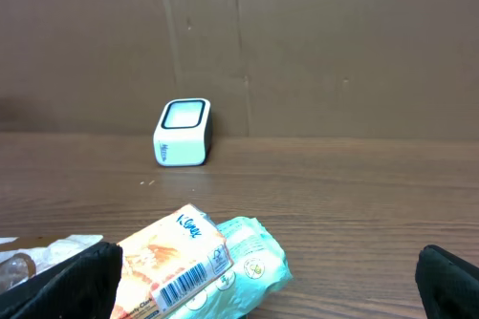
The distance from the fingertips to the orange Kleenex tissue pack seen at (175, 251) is 4.2in.
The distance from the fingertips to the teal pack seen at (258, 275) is 4.0in.
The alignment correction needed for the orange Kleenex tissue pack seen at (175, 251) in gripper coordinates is 2.2in left and 2.4in down.
